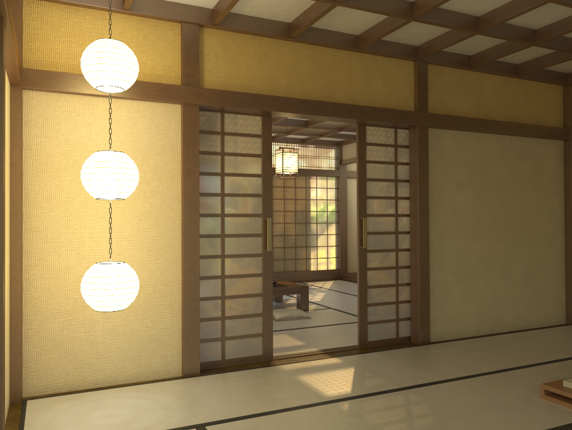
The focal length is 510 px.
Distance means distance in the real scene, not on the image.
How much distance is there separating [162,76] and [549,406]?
12.3 feet

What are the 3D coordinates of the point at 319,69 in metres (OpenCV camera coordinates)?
(0.32, -1.36, 4.75)

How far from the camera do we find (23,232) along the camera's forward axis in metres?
3.68

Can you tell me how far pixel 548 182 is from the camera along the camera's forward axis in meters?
6.06

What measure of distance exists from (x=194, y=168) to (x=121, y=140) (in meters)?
0.61

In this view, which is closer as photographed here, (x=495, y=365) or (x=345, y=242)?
(x=495, y=365)

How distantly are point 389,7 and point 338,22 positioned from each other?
63 cm

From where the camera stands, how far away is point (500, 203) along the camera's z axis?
18.8 feet

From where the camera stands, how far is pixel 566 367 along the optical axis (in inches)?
169

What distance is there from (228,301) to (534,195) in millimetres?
3875

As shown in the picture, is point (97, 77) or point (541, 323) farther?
point (541, 323)

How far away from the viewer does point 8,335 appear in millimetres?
3417

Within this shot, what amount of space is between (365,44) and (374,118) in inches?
27.1

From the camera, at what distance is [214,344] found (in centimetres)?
441

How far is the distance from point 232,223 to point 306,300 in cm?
296

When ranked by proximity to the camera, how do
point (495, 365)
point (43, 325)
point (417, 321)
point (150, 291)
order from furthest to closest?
point (417, 321)
point (495, 365)
point (150, 291)
point (43, 325)

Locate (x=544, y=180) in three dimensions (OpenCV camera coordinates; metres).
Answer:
(3.08, -0.41, 6.03)

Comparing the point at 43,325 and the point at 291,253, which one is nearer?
the point at 43,325

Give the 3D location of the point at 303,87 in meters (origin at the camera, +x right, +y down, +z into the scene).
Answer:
(0.17, -1.17, 4.67)

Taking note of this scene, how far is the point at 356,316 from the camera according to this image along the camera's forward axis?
666 cm

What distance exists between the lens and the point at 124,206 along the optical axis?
3977 mm

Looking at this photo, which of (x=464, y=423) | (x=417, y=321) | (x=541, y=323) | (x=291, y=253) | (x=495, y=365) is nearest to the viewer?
(x=464, y=423)

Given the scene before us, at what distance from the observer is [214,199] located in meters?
4.43
